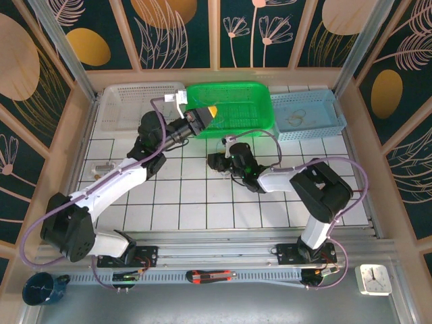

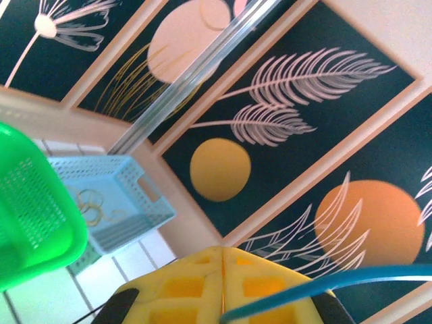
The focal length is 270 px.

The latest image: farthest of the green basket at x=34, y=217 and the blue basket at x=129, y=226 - The blue basket
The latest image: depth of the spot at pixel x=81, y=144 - 28.4 inches
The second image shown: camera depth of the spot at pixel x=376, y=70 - 24.7 inches
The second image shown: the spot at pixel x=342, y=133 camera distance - 25.5 inches
